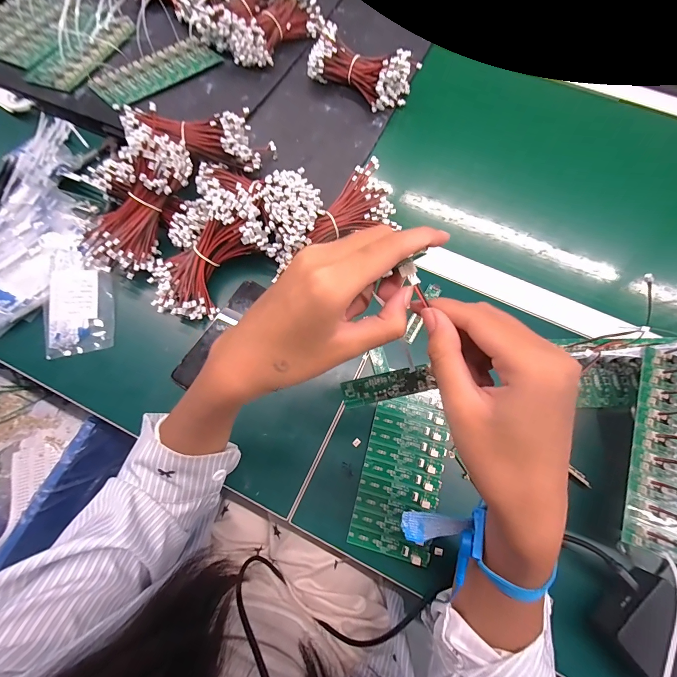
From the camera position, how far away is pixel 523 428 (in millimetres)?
143

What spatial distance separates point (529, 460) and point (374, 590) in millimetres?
418

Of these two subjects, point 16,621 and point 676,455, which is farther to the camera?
point 676,455

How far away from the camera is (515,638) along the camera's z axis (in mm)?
236

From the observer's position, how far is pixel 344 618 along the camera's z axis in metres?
0.399

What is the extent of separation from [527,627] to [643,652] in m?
0.121

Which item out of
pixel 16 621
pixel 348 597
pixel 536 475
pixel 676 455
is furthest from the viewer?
pixel 348 597

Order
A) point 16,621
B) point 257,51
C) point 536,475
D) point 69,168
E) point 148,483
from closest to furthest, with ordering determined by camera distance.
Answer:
point 536,475 → point 16,621 → point 148,483 → point 69,168 → point 257,51

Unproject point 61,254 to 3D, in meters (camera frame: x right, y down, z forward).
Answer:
(-0.352, -0.107, 0.412)

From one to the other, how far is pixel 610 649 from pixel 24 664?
1.495ft

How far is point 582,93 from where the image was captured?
1.879 feet

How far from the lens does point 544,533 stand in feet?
0.520

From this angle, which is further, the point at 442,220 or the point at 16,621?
the point at 442,220

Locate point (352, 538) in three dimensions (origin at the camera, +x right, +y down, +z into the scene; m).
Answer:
(0.015, 0.210, 0.339)

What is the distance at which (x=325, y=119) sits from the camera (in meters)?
0.515

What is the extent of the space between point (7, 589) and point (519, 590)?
31.6 centimetres

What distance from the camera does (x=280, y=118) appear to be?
0.510 metres

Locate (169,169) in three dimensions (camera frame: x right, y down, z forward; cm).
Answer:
(-20.4, -20.3, 38.9)

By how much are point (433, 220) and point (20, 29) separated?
2.444 ft

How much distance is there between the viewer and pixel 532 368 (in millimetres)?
140

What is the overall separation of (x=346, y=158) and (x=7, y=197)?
487mm

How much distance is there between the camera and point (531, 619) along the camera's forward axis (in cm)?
24.1

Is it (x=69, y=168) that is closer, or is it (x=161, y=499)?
(x=161, y=499)
